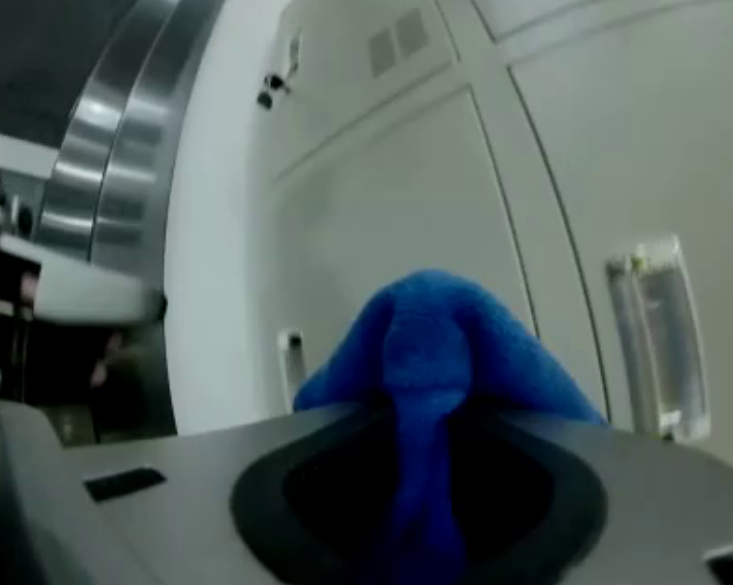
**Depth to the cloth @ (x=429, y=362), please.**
9.3 cm.

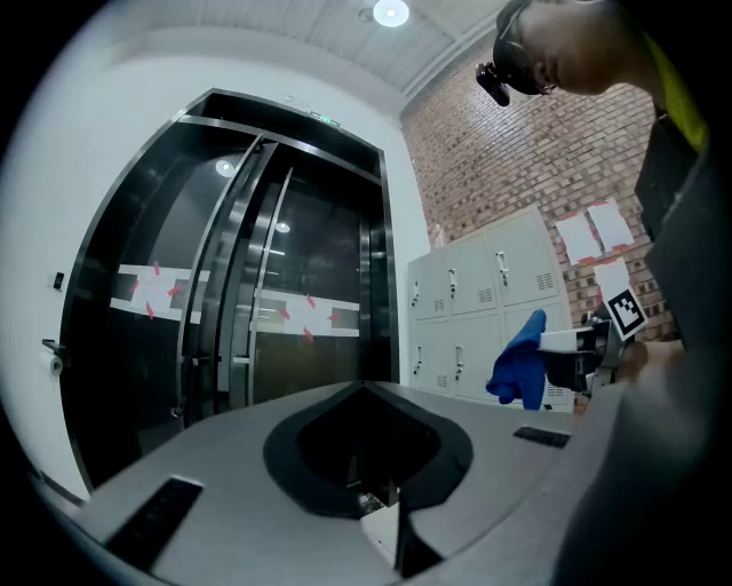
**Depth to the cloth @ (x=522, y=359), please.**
18.3 cm.

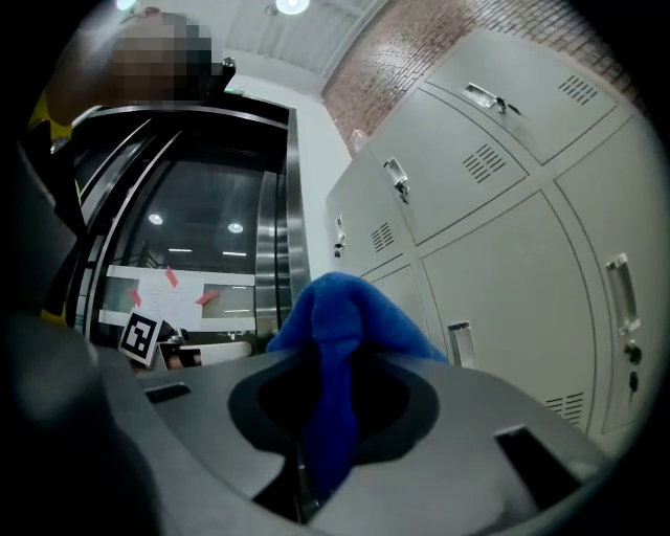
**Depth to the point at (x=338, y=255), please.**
55.2 cm.

